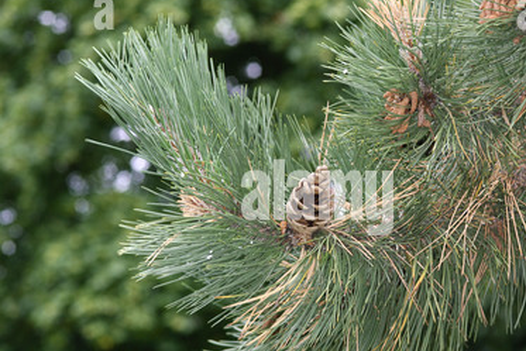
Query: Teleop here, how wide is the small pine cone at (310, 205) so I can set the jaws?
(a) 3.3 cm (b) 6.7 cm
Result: (a)
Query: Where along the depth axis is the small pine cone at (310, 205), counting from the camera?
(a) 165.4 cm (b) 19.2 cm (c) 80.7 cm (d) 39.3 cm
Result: (c)
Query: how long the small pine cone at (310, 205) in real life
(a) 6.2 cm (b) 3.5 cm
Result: (a)
